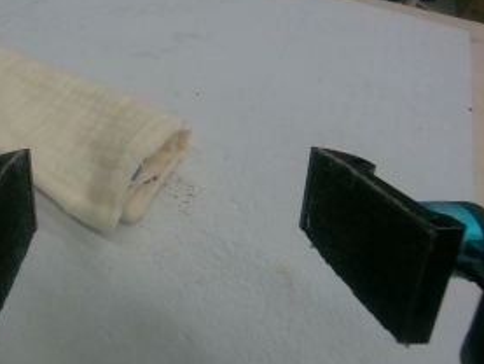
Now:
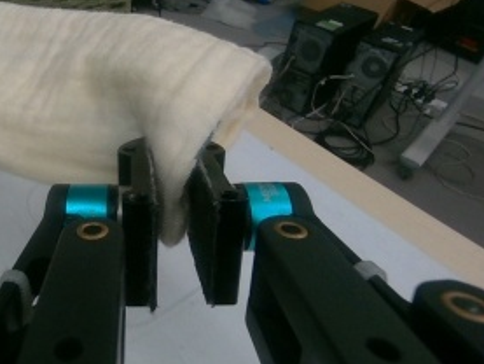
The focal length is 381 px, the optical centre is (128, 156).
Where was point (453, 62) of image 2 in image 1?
out of view
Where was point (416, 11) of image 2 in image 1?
out of view
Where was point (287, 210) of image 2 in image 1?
on the gripper
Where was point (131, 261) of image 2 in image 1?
on the gripper
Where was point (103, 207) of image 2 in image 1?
on the gripper
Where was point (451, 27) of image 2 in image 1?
out of view
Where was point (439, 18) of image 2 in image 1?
out of view
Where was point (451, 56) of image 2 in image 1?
out of view
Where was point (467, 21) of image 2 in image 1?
out of view
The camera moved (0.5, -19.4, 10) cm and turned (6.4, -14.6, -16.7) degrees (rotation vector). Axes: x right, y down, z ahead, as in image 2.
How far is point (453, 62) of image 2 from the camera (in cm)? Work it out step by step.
In image 1: out of view, so can't triangulate
Estimated depth ≈ 198.7 cm
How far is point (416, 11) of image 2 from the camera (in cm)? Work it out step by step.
In image 1: out of view, so can't triangulate
Estimated depth ≈ 194.5 cm
